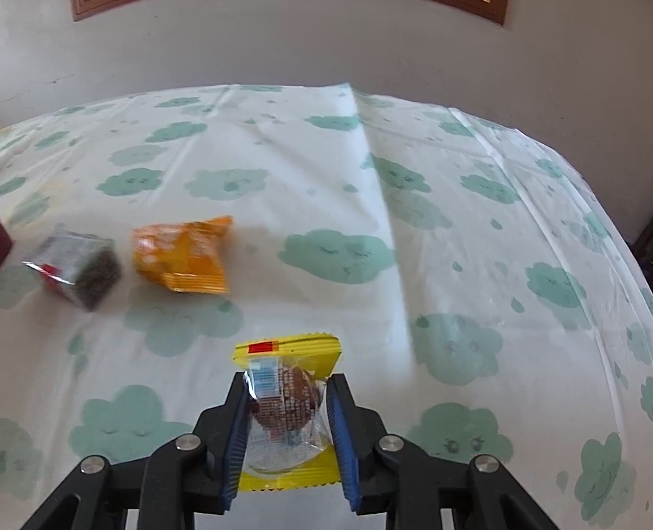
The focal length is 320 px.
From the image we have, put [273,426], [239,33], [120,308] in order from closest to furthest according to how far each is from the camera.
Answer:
1. [273,426]
2. [120,308]
3. [239,33]

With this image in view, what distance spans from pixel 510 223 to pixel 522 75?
1.100m

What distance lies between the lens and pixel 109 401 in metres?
0.119

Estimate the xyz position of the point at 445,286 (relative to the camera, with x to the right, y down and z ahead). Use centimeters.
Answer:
(7.6, 1.2, 19.4)

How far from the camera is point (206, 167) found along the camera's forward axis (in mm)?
256

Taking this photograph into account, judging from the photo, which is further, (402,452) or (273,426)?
(273,426)

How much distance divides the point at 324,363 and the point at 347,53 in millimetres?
1097

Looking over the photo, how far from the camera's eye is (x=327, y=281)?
0.607 ft

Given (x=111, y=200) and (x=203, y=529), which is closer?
(x=203, y=529)

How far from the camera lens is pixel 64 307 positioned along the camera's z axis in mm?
149

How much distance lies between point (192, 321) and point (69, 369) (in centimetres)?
7.7

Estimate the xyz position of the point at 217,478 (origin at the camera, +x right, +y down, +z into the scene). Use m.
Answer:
(-0.025, 0.051, 0.062)

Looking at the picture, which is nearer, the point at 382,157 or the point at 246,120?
the point at 382,157

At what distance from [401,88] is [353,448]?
1173mm

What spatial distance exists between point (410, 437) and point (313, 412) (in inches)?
2.48

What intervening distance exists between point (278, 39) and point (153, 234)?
3.405 feet

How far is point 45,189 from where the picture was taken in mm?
230

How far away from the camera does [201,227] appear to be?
161 mm

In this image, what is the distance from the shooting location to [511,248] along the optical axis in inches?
9.14

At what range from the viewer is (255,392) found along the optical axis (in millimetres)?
96

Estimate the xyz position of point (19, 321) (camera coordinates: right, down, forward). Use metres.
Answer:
(-0.198, 0.031, 0.135)

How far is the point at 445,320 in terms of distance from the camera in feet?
0.579

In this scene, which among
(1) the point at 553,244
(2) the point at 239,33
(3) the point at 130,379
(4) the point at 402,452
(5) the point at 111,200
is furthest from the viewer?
(2) the point at 239,33
